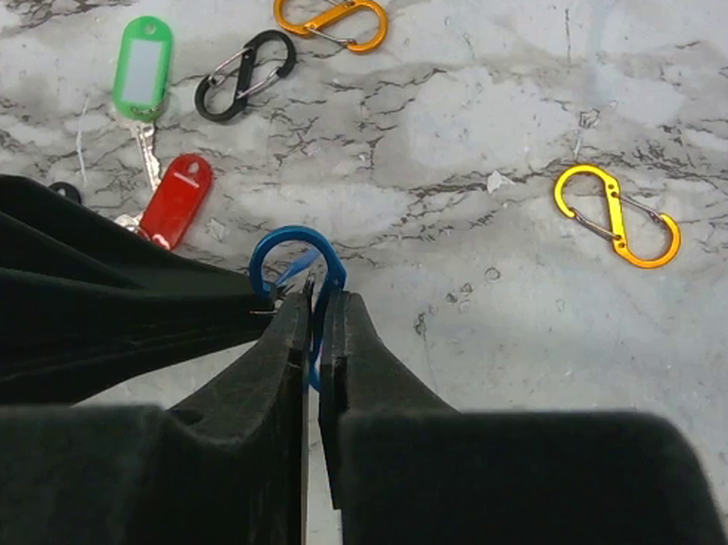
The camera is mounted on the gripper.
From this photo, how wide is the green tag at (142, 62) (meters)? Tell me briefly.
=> Probably around 0.023 metres.
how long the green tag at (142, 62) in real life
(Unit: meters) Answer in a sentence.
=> I'd put the green tag at (142, 62) at 0.048 metres.
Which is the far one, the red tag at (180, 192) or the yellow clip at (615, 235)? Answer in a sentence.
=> I think the red tag.
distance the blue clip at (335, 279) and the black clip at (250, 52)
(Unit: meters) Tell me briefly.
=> Estimated: 0.148 metres.
